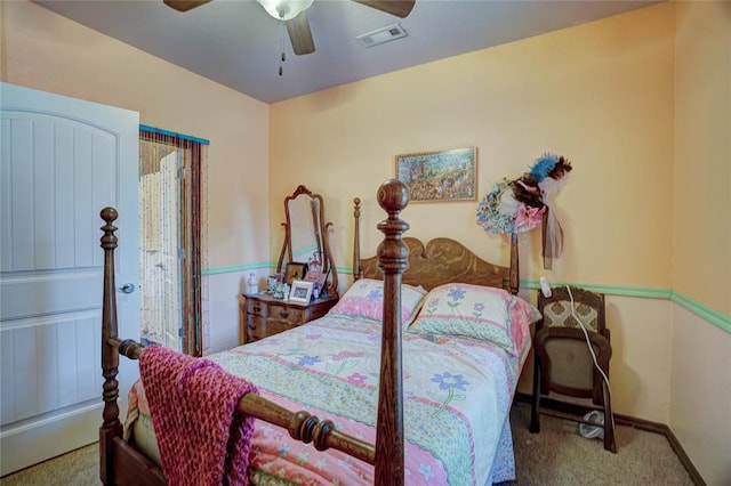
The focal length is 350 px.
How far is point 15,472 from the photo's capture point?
1.85 meters

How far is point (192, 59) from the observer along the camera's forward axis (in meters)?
2.83

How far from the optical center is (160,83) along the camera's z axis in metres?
2.84

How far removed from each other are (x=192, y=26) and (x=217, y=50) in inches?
12.3

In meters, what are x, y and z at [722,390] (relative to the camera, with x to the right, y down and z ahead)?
(1.58, 0.66, 1.54)

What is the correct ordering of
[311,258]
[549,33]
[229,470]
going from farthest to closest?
[311,258], [549,33], [229,470]

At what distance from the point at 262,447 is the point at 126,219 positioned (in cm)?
195

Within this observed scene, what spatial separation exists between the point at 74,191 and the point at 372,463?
7.74ft

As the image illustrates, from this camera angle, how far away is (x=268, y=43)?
101 inches

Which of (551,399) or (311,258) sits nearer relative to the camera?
(551,399)

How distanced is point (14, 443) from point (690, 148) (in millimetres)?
4000

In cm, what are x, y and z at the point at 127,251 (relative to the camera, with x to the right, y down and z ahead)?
(-156, 6, 227)

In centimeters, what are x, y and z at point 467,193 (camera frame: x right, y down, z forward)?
(81, -39, 273)

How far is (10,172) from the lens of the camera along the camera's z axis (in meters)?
1.88

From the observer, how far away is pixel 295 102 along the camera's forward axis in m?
3.64

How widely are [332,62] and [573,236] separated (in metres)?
2.29

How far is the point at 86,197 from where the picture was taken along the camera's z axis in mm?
2135

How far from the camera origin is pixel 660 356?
7.17 feet

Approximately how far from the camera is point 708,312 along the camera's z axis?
1668 millimetres

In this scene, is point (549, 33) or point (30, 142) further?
point (549, 33)

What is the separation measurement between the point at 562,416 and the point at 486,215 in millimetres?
1408

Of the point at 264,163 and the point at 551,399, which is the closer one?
the point at 551,399

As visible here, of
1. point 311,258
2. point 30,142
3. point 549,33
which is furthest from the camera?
point 311,258
